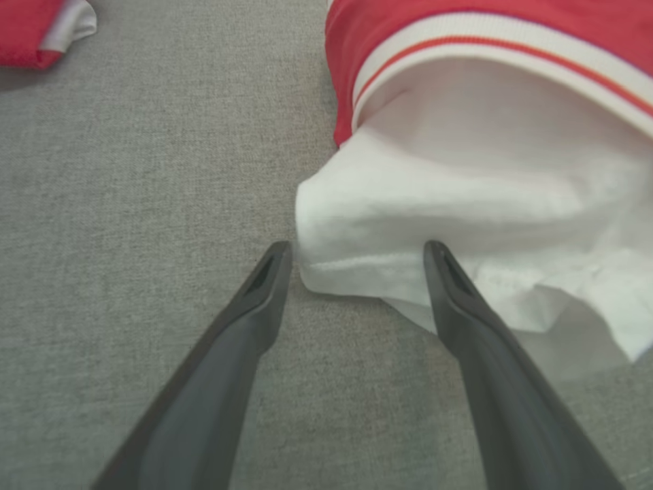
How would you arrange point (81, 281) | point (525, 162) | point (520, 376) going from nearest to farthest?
point (520, 376), point (525, 162), point (81, 281)

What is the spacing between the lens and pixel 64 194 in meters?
0.131

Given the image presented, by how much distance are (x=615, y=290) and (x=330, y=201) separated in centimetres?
7.5

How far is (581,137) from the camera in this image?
3.13 inches

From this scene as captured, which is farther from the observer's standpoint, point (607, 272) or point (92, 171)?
point (92, 171)

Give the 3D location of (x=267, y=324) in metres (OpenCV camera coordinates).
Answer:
(-0.015, 0.020, 0.085)

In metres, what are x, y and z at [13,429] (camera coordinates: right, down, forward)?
(-0.092, 0.055, 0.098)

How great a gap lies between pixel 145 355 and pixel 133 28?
0.613 feet

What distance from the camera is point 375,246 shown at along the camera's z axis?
0.341 feet

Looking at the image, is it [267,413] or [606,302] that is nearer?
[606,302]

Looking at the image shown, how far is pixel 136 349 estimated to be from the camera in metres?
0.109

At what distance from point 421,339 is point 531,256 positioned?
1.83 inches

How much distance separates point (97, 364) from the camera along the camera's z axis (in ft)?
0.350

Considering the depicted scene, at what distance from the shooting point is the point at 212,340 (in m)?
0.074

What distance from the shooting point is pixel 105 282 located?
117 millimetres

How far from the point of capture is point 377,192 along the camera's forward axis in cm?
9.4

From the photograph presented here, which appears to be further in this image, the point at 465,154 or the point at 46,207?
the point at 46,207

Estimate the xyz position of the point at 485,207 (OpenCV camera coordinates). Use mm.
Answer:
(44, -10, 89)

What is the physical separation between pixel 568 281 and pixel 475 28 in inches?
2.75

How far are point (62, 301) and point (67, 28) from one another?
149mm

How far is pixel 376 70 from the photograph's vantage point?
98 mm

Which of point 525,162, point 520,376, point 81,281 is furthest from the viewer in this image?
point 81,281

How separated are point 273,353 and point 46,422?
6.9 cm
